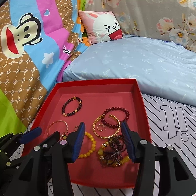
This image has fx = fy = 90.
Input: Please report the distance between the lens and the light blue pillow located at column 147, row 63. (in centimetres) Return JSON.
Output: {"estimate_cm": 32.0}
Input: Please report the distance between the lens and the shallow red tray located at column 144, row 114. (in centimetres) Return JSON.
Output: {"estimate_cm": 15.4}
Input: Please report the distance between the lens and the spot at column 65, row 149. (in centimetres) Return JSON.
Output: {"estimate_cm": 7.0}
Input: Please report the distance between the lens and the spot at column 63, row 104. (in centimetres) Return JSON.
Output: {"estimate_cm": 27.1}
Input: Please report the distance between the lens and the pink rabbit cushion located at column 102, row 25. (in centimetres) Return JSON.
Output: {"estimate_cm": 56.8}
